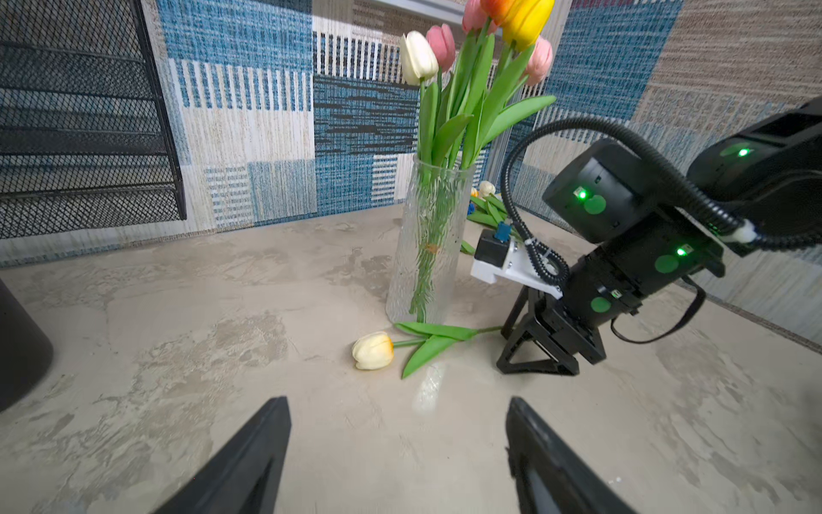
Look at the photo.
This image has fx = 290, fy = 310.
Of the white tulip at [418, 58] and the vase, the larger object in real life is the vase.
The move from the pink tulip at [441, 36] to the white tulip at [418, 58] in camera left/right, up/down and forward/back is 1.0 inches left, 1.2 inches down and 0.7 inches back.
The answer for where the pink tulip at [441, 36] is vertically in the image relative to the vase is up.
